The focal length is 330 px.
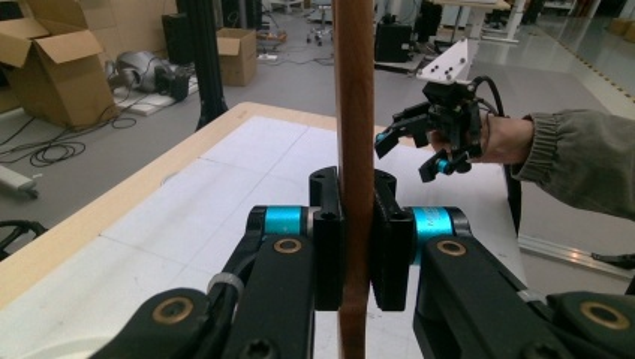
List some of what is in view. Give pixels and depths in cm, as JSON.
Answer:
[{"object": "handle", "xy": [354, 112], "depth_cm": 7.8}]

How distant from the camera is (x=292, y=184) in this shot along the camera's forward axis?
0.51m

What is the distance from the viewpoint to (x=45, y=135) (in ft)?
6.13

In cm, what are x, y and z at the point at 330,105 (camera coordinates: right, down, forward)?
(9.2, -55.0, 242.8)

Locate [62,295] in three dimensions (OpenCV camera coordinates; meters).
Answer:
(-0.263, 0.120, 0.331)

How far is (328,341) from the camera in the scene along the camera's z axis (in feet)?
1.01

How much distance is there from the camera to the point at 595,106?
2.71m

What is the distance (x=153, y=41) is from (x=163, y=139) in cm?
162.0

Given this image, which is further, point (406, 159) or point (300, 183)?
point (406, 159)

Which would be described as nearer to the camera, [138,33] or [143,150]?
[143,150]

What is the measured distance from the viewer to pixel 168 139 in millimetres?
1902

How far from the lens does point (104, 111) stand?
2.04m

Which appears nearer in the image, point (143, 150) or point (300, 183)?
point (300, 183)

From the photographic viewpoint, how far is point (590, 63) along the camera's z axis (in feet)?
11.86

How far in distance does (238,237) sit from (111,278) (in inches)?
5.64

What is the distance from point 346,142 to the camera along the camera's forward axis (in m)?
0.08

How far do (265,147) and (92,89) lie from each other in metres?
1.89

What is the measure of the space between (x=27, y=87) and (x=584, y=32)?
264.08 inches
